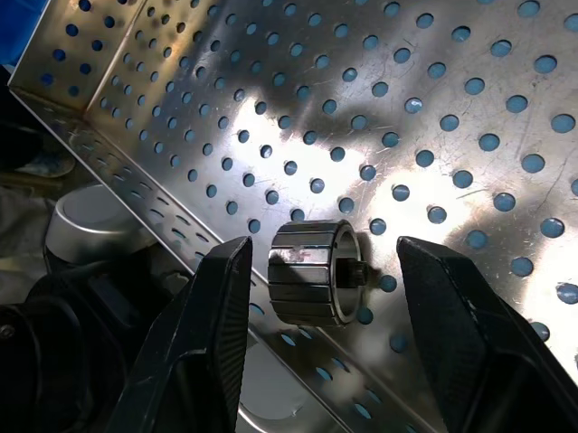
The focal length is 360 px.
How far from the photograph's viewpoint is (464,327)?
66 mm

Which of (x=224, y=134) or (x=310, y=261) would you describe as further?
(x=224, y=134)

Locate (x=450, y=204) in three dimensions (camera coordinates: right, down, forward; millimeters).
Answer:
(54, -4, 119)

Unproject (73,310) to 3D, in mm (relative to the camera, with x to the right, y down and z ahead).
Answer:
(-134, 59, 219)

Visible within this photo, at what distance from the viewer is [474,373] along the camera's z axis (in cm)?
6.3

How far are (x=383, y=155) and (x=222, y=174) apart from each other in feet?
0.245

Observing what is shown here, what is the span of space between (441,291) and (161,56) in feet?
0.630

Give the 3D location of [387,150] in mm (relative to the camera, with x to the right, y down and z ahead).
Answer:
(36, -24, 132)

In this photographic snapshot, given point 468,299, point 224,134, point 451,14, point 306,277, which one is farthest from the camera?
point 224,134

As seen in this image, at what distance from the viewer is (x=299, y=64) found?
0.155 metres

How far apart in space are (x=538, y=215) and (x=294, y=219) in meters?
0.083

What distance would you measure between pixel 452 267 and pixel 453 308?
10mm

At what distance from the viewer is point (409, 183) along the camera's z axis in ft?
0.415

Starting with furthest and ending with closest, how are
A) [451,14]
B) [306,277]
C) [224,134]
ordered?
[224,134] → [451,14] → [306,277]

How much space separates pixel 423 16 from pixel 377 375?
0.424 feet

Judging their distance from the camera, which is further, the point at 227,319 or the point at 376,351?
the point at 376,351

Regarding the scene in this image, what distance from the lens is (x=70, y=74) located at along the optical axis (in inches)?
7.90

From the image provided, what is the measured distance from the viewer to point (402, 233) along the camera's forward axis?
0.411 ft

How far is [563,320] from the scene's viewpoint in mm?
102

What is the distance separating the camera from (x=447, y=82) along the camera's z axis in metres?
0.124

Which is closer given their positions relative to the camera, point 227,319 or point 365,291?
point 227,319

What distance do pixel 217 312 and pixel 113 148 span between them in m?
0.168

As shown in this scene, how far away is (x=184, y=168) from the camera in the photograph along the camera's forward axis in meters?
0.180
